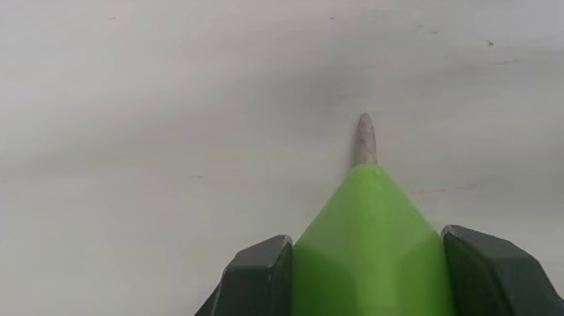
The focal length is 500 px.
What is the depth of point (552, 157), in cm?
11.6
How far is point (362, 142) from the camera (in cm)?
12.0
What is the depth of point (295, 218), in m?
0.110
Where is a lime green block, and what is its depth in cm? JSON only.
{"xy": [372, 300], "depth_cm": 7.4}
